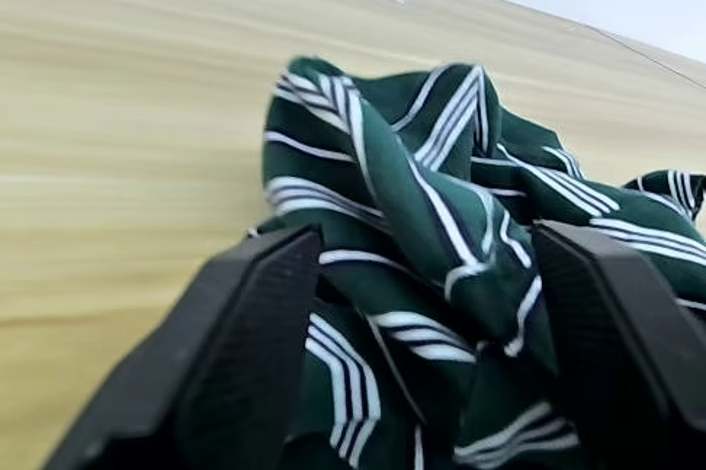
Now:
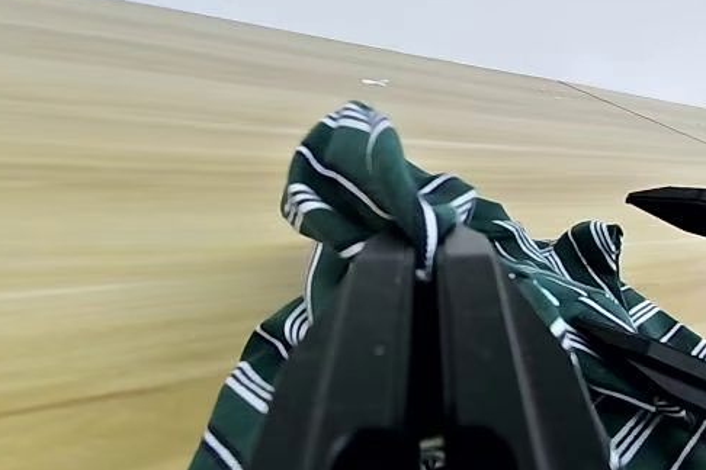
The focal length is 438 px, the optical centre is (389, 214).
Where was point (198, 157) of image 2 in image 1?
[176, 48]
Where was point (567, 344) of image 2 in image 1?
hidden
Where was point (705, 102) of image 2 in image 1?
out of view
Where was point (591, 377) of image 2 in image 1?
hidden
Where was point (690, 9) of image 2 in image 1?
out of view
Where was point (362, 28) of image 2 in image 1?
out of view
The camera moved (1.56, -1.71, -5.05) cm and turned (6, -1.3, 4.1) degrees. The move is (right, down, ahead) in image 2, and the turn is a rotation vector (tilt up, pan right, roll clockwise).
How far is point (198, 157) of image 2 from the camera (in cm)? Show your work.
Match in image 1: (176, 48)
Lens distortion: small
Without the rotation = (176, 48) rotated by (-6, 1.3, -4.1) degrees = (185, 114)
Parallax in y = 114 − 157 = -43 px
Pixels from centre = 114 − 214 = -100 px
Depth = (focal length × move down − pixels from centre × move ahead) ÷ parallax = (438 × (-1.71) − (-100) × (-5.05)) ÷ (-43) = (-748.98 − 505) ÷ (-43) = -1253.98 ÷ (-43) = 29.2 cm
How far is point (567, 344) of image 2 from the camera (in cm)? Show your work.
Match in image 1: hidden, so can't triangulate
Estimated depth ≈ 19.7 cm
